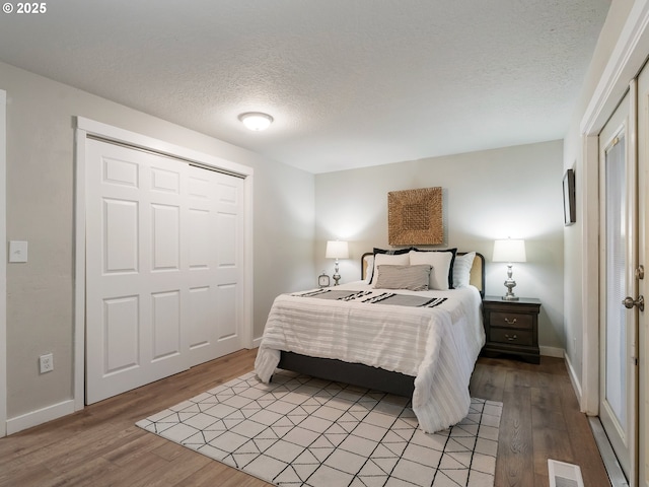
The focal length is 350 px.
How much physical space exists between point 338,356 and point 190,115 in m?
2.49

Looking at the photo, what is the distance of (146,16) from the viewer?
1.83 metres

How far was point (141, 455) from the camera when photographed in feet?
6.59

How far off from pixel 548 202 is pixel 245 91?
344 cm

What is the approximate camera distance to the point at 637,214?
157cm

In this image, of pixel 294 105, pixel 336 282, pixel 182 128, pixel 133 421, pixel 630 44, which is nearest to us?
pixel 630 44

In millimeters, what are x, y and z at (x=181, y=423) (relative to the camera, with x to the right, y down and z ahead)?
(-971, 1218, 2355)

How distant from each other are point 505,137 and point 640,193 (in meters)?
2.50

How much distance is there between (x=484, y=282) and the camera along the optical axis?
4.16 meters

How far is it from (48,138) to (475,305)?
12.8ft

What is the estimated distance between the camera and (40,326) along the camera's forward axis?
2.43 metres

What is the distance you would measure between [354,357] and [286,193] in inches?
112

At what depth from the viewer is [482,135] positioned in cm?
371

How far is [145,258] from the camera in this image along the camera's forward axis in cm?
315

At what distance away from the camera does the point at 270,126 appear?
3.44 meters

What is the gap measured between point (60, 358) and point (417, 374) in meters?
2.55

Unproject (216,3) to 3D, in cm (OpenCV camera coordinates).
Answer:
(-54, -119, 173)

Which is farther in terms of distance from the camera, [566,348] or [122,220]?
[566,348]

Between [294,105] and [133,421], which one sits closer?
[133,421]

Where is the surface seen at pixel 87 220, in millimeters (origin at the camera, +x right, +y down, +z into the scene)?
(-1858, -179, 2730)

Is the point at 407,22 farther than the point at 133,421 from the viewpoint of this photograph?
No

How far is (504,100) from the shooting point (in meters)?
2.86

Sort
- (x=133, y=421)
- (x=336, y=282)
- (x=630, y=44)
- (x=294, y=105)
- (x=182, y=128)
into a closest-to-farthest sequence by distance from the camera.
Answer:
(x=630, y=44) < (x=133, y=421) < (x=294, y=105) < (x=182, y=128) < (x=336, y=282)
